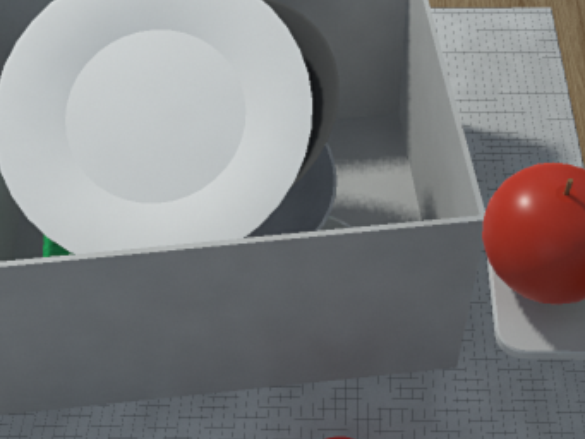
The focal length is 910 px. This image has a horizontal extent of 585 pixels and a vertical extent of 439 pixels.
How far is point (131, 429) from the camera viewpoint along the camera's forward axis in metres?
0.773

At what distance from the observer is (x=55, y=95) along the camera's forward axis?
2.354 ft

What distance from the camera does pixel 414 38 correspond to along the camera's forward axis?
0.808 metres

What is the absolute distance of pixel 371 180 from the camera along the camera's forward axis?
90.8 cm

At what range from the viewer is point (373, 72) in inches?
35.66

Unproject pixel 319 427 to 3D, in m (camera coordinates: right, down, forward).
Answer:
(0.023, 0.172, 0.765)

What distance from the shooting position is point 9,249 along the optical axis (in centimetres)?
86.3

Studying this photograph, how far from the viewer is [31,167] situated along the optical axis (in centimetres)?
70.3

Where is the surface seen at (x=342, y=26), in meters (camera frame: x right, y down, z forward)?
(0.047, -0.184, 0.851)

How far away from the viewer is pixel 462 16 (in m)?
1.047

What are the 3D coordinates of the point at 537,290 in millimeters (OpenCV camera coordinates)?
(117, 34, 431)

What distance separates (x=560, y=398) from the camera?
0.769m
